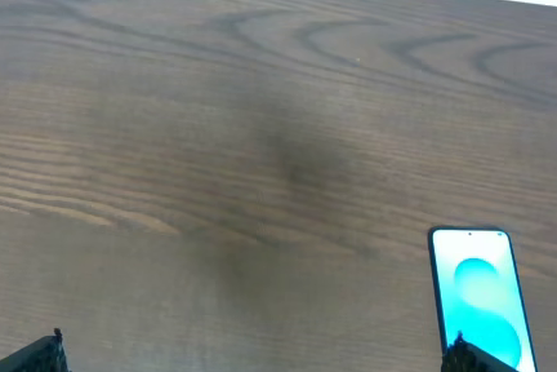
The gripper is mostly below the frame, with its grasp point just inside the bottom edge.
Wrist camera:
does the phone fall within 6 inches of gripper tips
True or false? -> false
